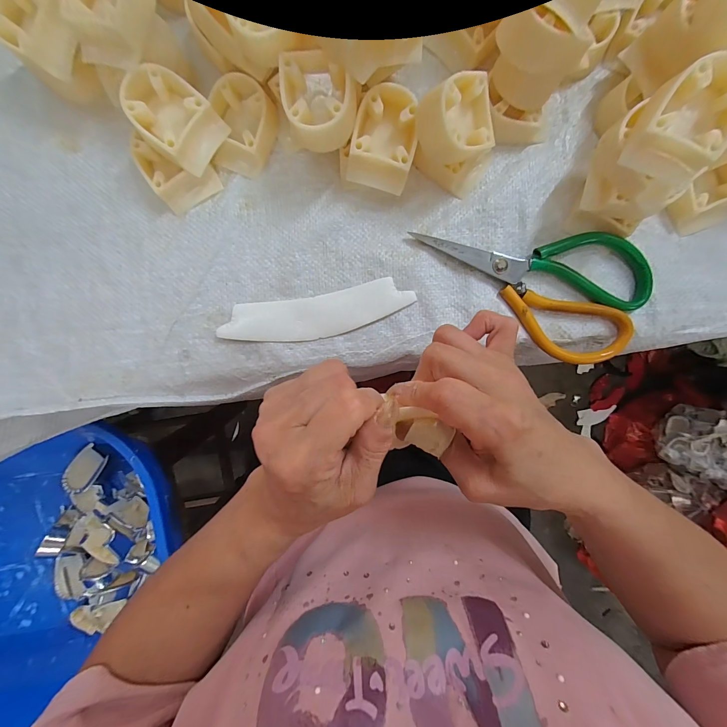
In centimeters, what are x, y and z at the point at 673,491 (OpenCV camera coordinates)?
(79.9, 33.0, 82.4)

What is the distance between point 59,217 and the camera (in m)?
0.259

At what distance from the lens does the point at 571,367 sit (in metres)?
0.968

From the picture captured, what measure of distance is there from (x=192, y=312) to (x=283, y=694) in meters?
0.249

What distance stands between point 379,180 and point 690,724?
354 mm

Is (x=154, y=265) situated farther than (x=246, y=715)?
Yes

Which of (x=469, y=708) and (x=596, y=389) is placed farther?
(x=596, y=389)

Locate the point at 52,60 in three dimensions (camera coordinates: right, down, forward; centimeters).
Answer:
(-21.7, -21.1, 22.3)

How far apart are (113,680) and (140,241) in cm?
29.3

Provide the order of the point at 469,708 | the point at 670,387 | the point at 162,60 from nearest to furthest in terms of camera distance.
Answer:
the point at 469,708, the point at 162,60, the point at 670,387

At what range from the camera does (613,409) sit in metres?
0.978

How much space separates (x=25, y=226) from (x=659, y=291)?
20.43 inches

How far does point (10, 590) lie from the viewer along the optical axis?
1.706 feet

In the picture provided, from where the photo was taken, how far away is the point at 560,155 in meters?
0.259

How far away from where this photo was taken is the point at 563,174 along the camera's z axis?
0.851ft

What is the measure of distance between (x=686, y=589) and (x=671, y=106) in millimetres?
286

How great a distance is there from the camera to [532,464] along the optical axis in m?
0.159

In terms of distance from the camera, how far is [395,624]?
0.182 meters

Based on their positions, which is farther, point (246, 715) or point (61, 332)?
point (61, 332)

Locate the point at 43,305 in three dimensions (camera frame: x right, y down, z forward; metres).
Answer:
(-0.258, -0.047, 0.257)

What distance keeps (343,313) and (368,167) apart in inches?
4.29

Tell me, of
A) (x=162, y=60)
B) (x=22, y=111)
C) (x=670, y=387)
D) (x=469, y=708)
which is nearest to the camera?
(x=469, y=708)

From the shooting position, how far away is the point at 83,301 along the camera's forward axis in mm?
259
